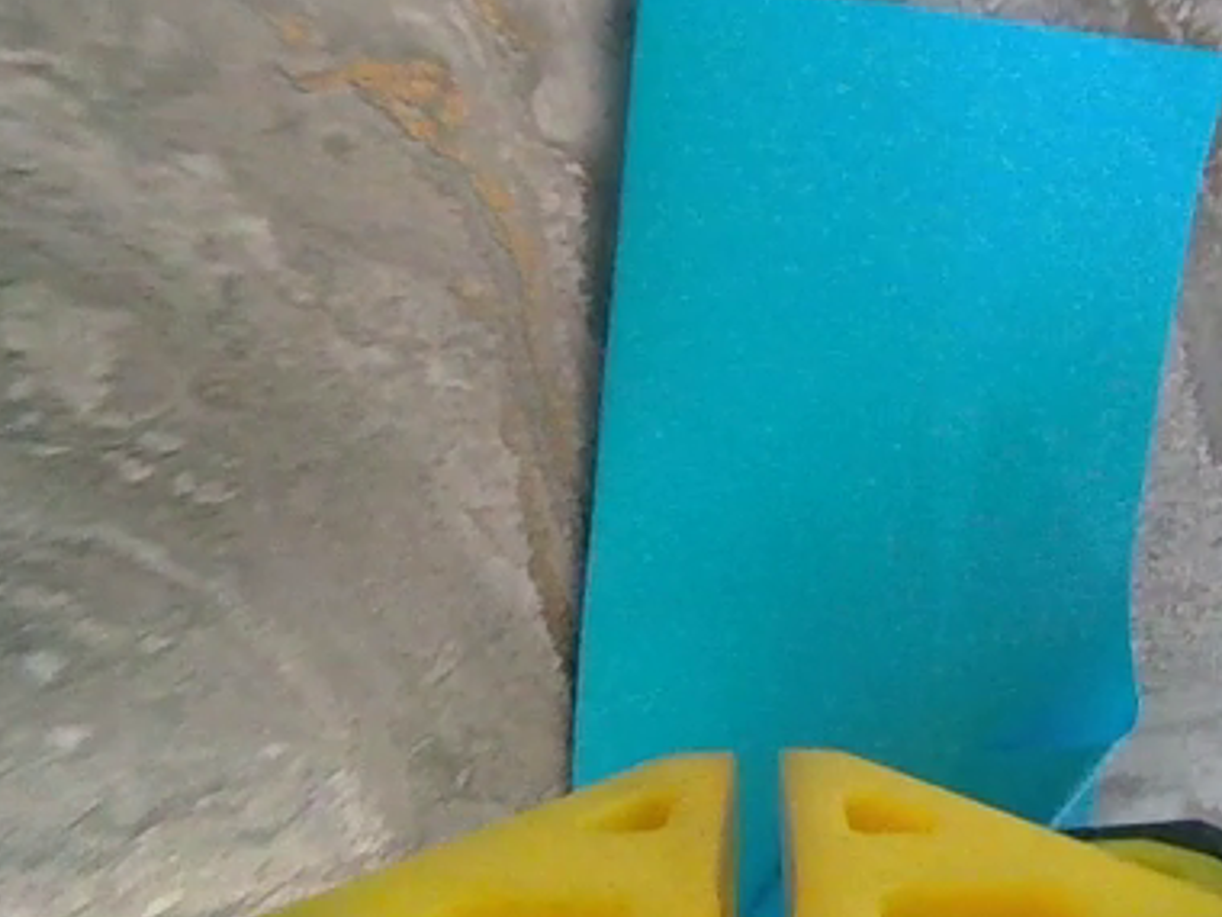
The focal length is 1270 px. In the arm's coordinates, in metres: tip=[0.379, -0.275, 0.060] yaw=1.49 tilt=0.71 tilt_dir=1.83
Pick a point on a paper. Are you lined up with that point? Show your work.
Paper: pixel (898, 413)
Where the gripper would land if it went straight down: (490, 632)
Offset right in the picture ≈ 0.053 m
Offset up in the picture ≈ 0.013 m
Picture right, in the arm's axes = (cos(yaw), sin(yaw)) = (cos(1.49), sin(1.49)) = (0.081, 0.997)
Picture up, in the arm's axes = (-sin(yaw), cos(yaw)) = (-0.997, 0.081)
Move = offset right × picture right + offset up × picture up = 0.053 × (0.081, 0.997) + 0.013 × (-0.997, 0.081) = (-0.009, 0.054) m
New position = tip + move = (0.379, -0.275) + (-0.009, 0.054) = (0.370, -0.221) m
Length of the move = √((-0.009)² + 0.054²) = 0.055 m
Lined up (within 0.02 m)? 0.055 ≥ 0.02, so no
